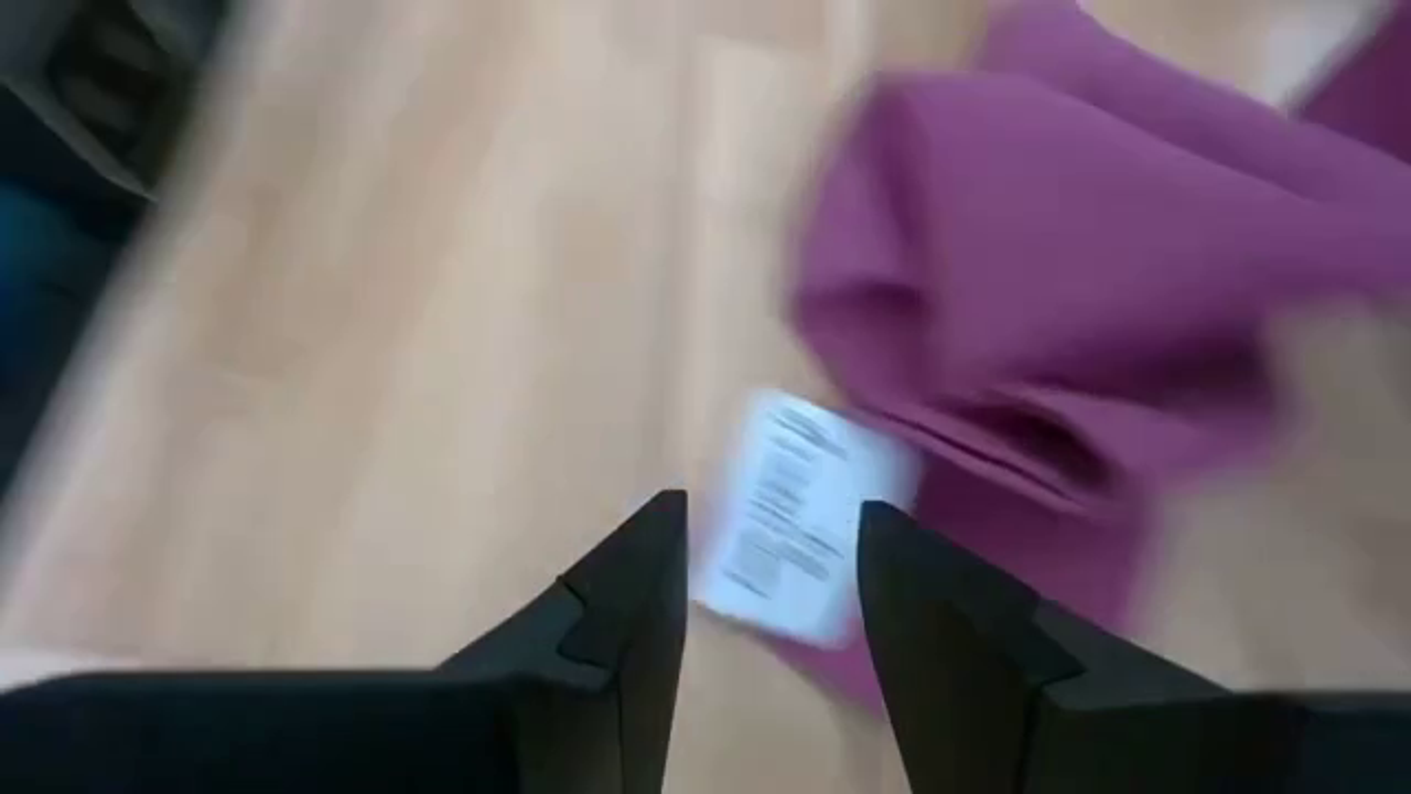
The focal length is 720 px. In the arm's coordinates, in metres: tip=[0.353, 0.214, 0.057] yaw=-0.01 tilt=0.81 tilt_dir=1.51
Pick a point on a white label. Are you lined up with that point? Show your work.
White label: pixel (792, 526)
Where the gripper would land, going straight down: (738, 594)
Error right in the image ~ 0.014 m
Error up in the image ~ 0.016 m
Image right, in the arm's axes = (cos(yaw), sin(yaw)) = (cos(-0.01), sin(-0.01)) = (1.000, -0.010)
Image up, in the arm's axes = (-sin(yaw), cos(yaw)) = (0.010, 1.000)
Move = error right * image right + error up * image up = 0.014 * (1.000, -0.010) + 0.016 * (0.010, 1.000) = (0.014, 0.016) m
New position = tip + move = (0.353, 0.214) + (0.014, 0.016) = (0.367, 0.230) m
Length of the move = sqrt(0.014**2 + 0.016**2) = 0.021 m
Lined up (within 0.02 m)? 0.021 >= 0.02, so no
